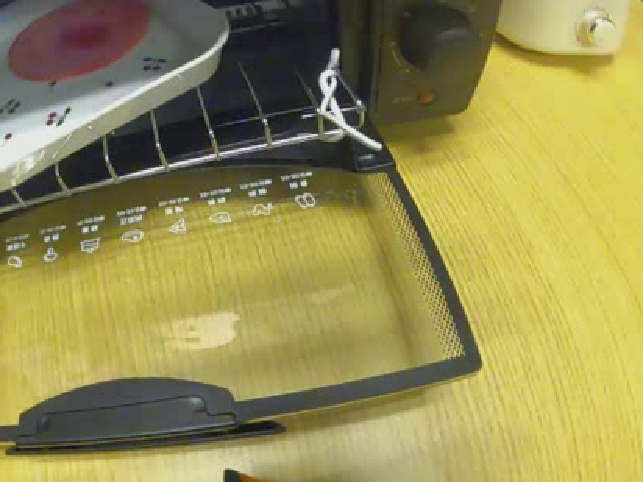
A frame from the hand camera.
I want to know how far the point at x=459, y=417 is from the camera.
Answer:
18.7 cm.
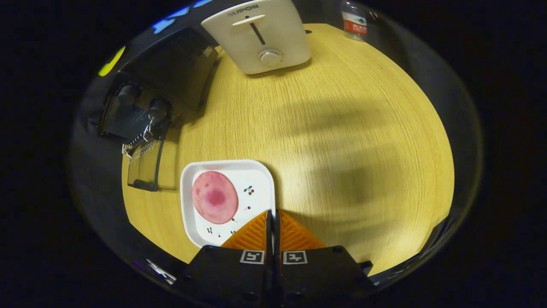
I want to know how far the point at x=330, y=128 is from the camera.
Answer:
15.9 cm.
